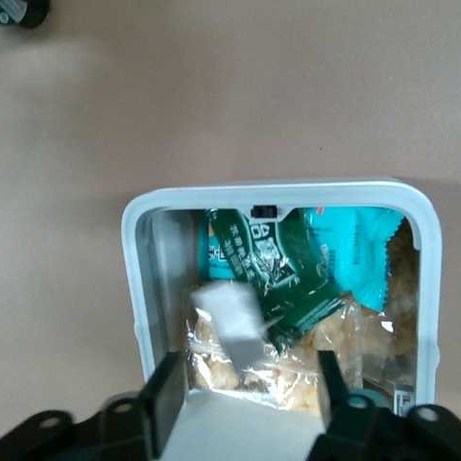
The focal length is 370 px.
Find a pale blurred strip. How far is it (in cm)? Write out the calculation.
Position in the image: (229, 322)
Edge pixels: (214, 282), (263, 358)
Apparent size = √((263 - 214)² + (358 - 282)²) = 90 px
True size ≈ 4.9 cm
Depth = focal length · true size / apparent size = 370 · 4.9 / 90 = 20.1 cm
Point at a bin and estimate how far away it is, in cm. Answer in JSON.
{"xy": [424, 288], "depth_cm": 15.5}
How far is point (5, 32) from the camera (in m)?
0.320
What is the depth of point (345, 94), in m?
0.259
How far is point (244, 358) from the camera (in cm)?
20.2
